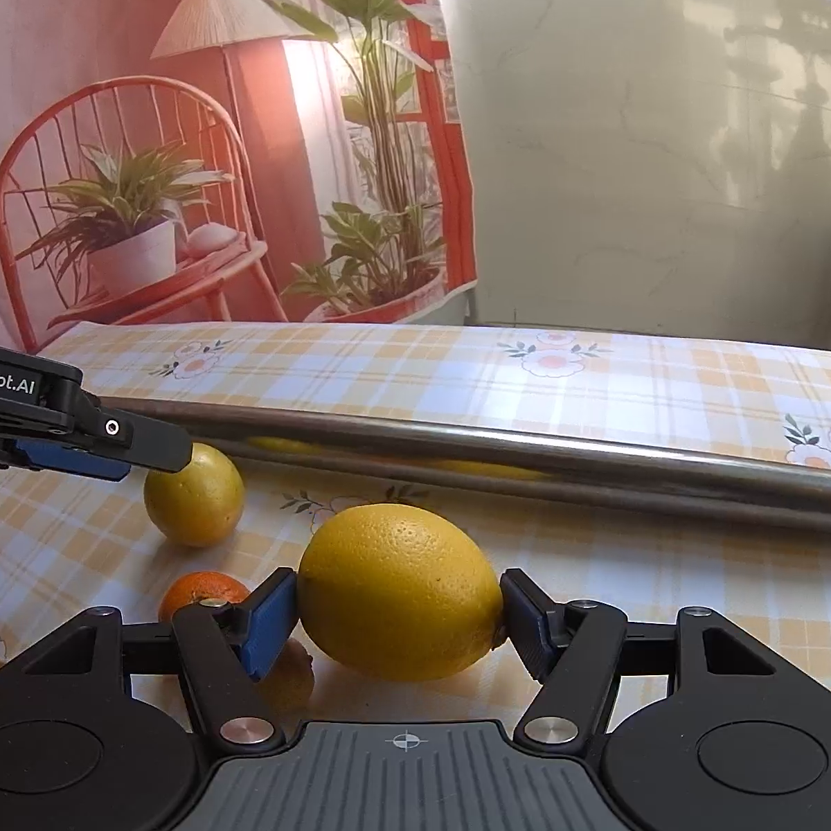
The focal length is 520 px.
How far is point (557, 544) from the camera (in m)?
0.198
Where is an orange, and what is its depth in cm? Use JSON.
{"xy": [202, 584], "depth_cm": 17.1}
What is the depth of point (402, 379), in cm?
31.4
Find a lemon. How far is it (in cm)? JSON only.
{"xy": [398, 594], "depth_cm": 11.7}
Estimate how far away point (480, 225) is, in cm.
109.8
